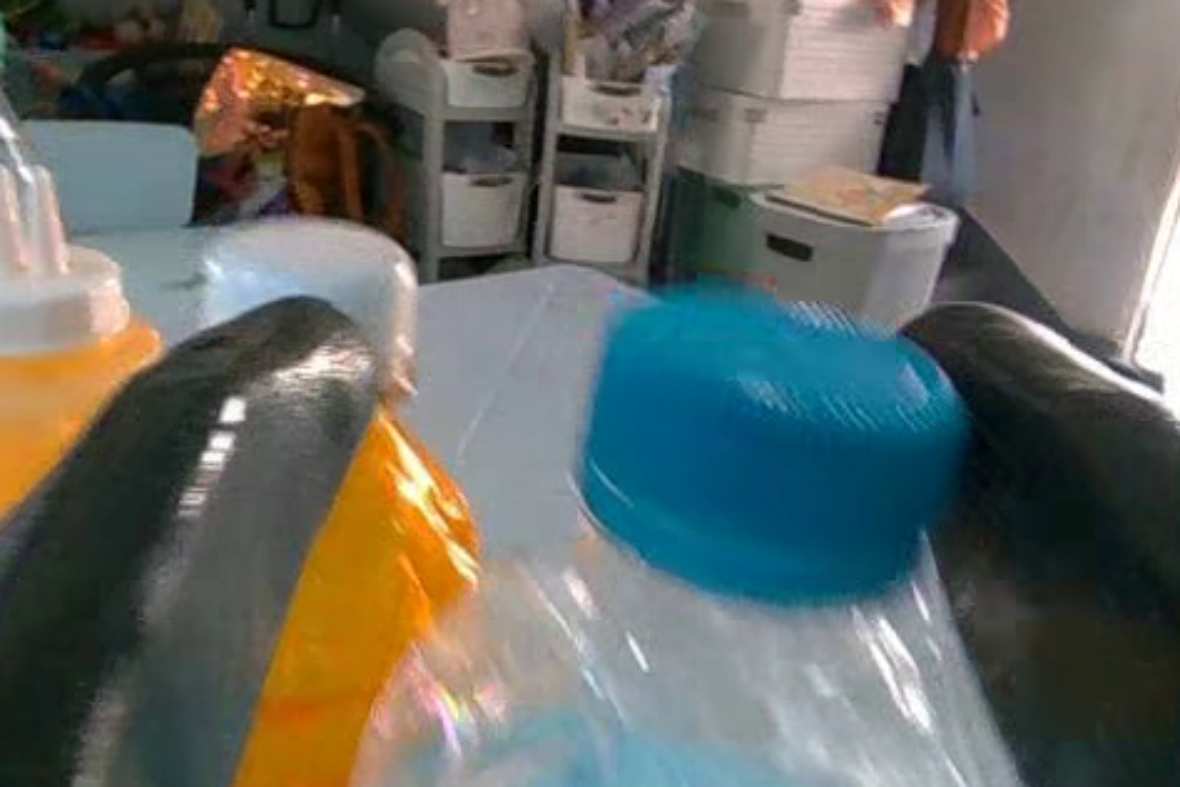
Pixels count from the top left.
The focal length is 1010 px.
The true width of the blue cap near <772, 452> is 29 millimeters.
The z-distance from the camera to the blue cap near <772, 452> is 74 millimeters.
